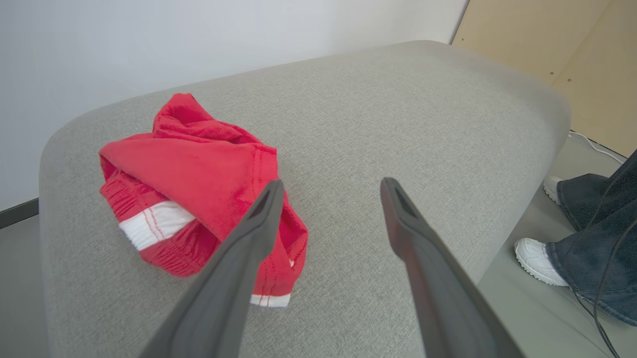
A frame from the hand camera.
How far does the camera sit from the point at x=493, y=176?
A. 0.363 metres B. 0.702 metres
A

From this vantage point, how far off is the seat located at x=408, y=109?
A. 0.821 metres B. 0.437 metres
B

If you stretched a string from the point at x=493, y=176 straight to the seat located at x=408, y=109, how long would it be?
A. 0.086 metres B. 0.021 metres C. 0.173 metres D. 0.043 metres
C

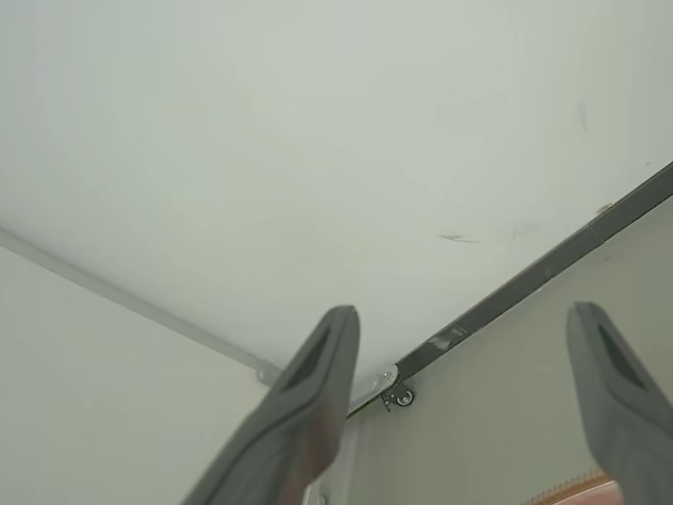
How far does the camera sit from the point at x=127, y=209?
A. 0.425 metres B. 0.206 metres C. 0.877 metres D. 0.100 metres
C

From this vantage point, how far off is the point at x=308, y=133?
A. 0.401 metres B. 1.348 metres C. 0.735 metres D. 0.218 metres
C

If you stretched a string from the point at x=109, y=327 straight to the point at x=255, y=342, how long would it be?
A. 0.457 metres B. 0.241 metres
B

